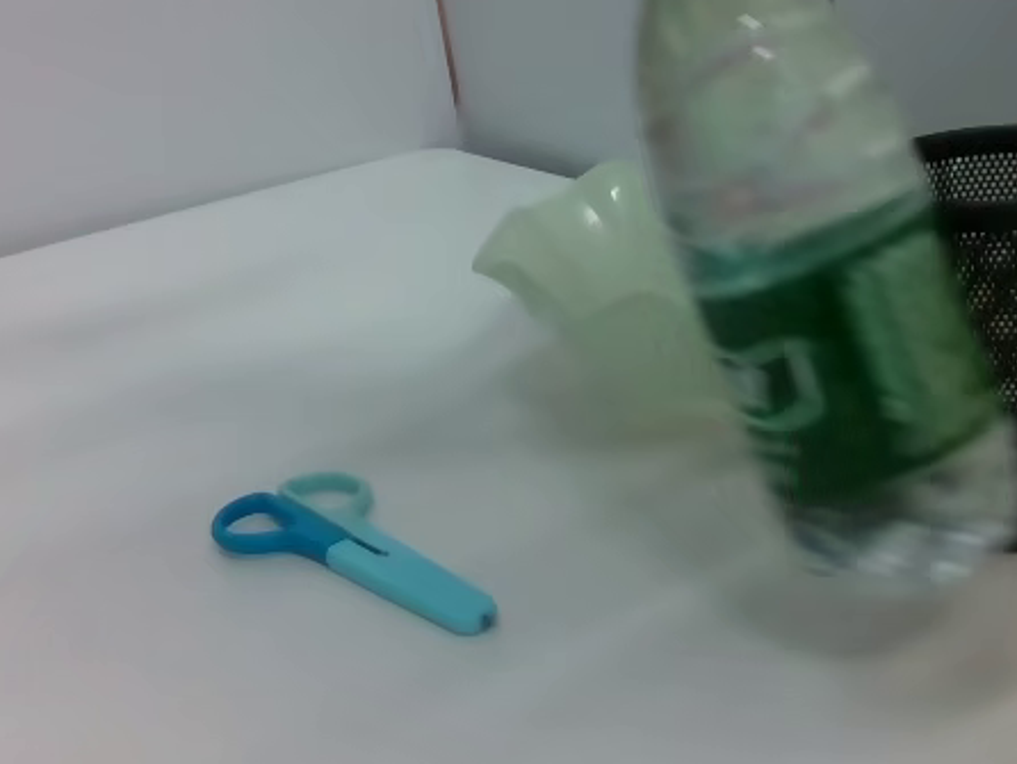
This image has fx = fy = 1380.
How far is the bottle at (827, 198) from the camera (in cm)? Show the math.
Physical span ≈ 5.6 cm
Endpoints: (680, 253), (917, 166)
Span in the image = √((917 − 680)² + (253 − 166)²) = 252 px
Depth = focal length × physical span / span in the image = 1380 × 5.6 / 252 = 30.7 cm
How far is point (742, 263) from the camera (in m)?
0.302
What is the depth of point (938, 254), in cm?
31.2
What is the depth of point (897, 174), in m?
0.300
